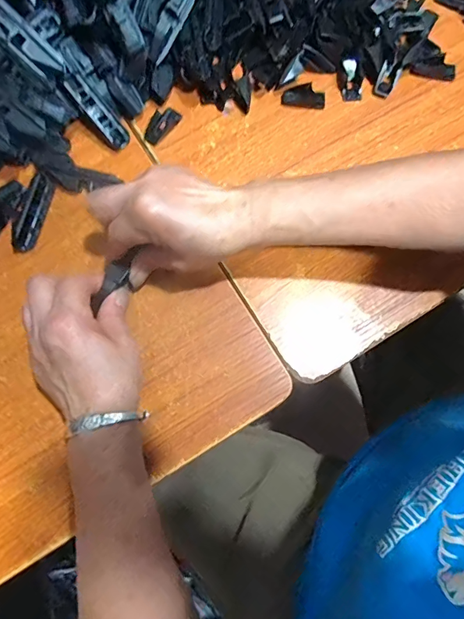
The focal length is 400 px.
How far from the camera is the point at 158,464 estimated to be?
1.076ft

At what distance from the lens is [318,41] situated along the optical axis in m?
0.389

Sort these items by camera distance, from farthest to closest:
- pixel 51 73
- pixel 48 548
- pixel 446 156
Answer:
pixel 51 73, pixel 48 548, pixel 446 156

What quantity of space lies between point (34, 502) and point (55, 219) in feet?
0.807

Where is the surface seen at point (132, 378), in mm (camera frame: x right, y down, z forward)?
(-74, 51, 299)

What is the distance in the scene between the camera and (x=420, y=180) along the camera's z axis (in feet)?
0.894

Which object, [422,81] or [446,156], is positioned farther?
[422,81]

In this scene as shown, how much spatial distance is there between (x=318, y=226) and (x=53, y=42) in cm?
29.8

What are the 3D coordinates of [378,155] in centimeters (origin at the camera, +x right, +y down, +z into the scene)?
(14.1, -14.8, 38.9)

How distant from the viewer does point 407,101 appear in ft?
1.329

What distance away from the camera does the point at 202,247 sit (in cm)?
29.3

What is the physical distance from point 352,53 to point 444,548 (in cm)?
42.5

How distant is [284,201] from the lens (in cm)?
28.9

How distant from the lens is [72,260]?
36.8 cm

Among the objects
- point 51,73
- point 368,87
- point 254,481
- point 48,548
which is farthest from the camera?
point 254,481

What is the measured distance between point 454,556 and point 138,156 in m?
0.392

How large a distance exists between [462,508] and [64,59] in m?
0.463

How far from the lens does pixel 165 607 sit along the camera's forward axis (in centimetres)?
25.6

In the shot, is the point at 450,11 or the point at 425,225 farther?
the point at 450,11

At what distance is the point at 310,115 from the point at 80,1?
0.761 ft

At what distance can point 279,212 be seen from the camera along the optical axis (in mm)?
290

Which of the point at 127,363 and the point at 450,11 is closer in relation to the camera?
the point at 127,363

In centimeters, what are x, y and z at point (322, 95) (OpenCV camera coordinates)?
(9.0, -21.2, 40.2)
